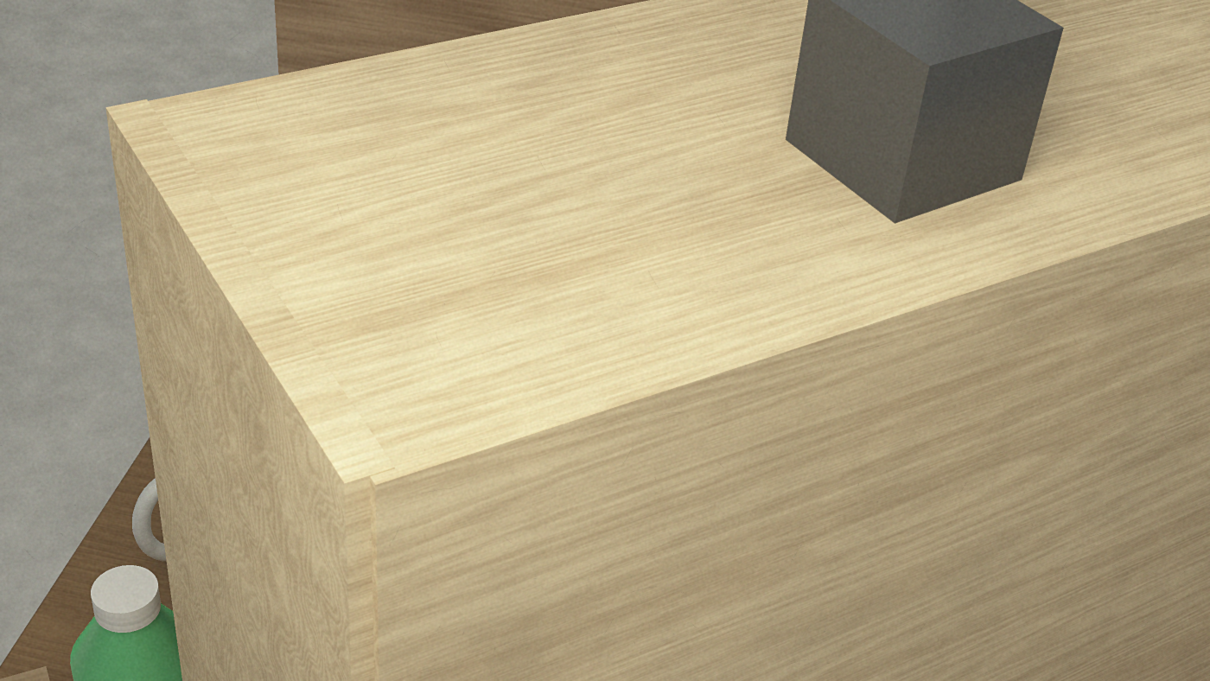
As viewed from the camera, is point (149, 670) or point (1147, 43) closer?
point (1147, 43)

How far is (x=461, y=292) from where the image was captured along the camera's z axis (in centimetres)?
49.6

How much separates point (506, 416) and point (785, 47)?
0.248 meters

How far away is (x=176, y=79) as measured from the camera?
8.951ft

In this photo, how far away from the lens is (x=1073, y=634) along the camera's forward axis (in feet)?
2.312

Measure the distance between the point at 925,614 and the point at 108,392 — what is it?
165.8 cm

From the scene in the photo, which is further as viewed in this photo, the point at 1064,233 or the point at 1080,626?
the point at 1080,626

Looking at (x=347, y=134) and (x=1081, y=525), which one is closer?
(x=347, y=134)

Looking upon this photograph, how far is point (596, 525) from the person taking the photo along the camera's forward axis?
1.595ft

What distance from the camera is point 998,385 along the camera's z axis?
557 mm

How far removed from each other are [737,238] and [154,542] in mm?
506

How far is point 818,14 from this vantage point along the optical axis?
21.43 inches

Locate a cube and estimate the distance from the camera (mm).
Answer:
(920, 97), 514 mm

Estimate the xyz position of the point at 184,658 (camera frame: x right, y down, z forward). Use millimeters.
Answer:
(-188, 143, 729)

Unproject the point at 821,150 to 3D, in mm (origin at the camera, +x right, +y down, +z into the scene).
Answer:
(75, -66, 565)

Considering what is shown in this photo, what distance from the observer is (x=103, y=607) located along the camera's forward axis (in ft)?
2.431

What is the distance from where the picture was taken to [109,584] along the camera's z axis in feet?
2.466

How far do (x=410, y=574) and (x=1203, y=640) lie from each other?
1.584 feet
